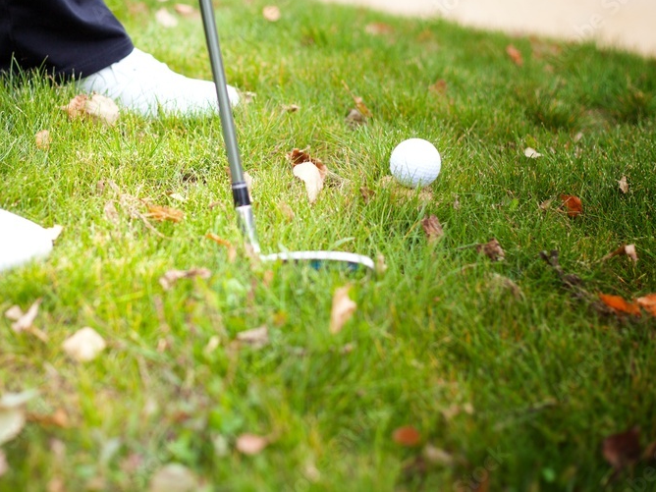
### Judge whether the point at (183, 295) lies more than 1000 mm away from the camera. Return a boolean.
False

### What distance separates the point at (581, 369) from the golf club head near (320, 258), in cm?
That's roughly 23.8 cm.

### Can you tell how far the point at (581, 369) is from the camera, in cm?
Roughly 70.4 cm.

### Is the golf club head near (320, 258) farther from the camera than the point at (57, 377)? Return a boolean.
True

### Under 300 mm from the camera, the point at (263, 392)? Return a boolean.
False

